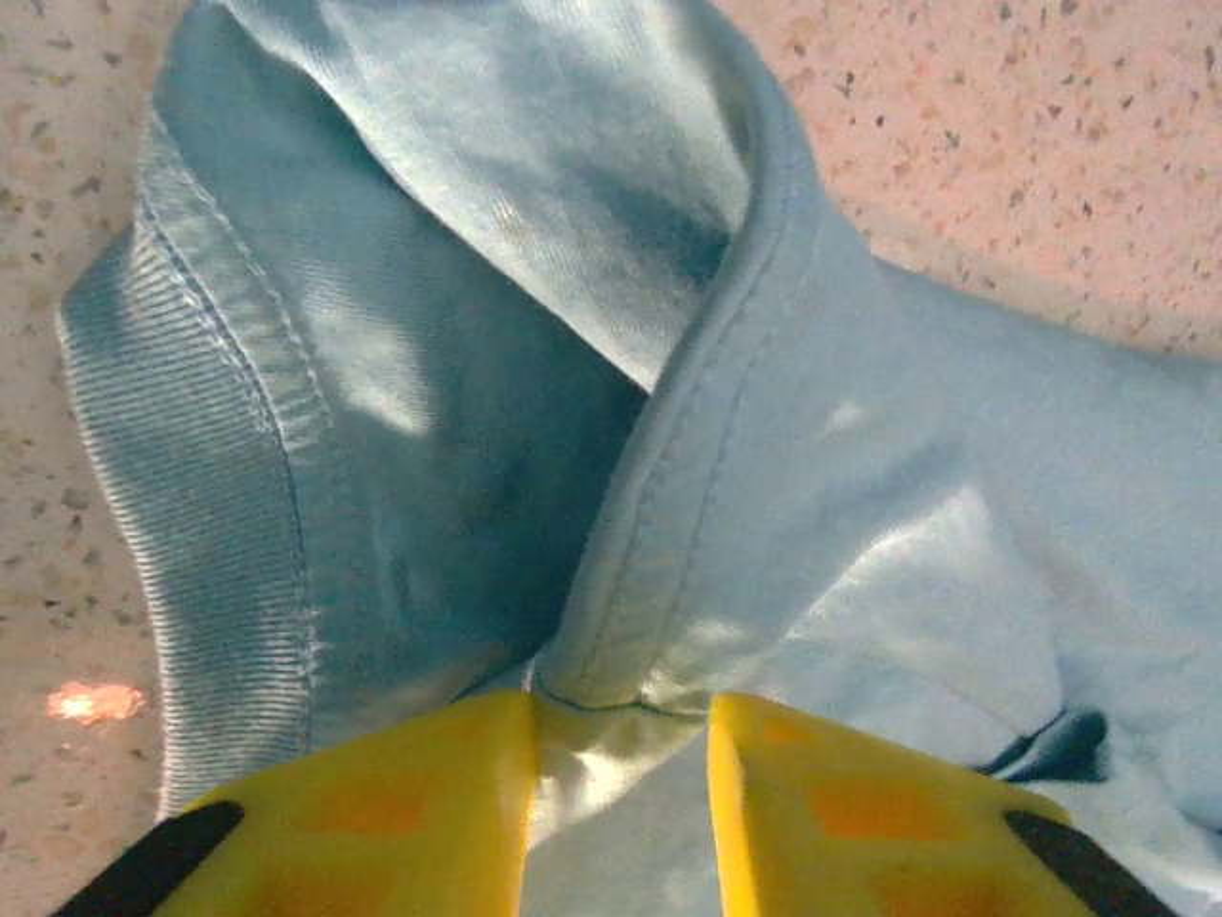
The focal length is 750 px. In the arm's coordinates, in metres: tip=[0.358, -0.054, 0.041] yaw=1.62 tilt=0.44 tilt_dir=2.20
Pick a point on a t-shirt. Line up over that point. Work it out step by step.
T-shirt: pixel (917, 497)
Spot straight below the gripper: (607, 709)
Gap right in the picture ≈ 0.052 m
Gap up in the picture ≈ 0.022 m
Picture right, in the arm's axes = (cos(yaw), sin(yaw)) = (cos(1.62), sin(1.62)) = (-0.049, 0.999)
Picture up, in the arm's axes = (-sin(yaw), cos(yaw)) = (-0.999, -0.049)
Move = gap right × picture right + gap up × picture up = 0.052 × (-0.049, 0.999) + 0.022 × (-0.999, -0.049) = (-0.025, 0.051) m
Target = tip + move = (0.358, -0.054) + (-0.025, 0.051) = (0.333, -0.003) m
Length of the move = √((-0.025)² + 0.051²) = 0.057 m
Lined up before moving (within 0.02 m)? 0.057 ≥ 0.02, so no
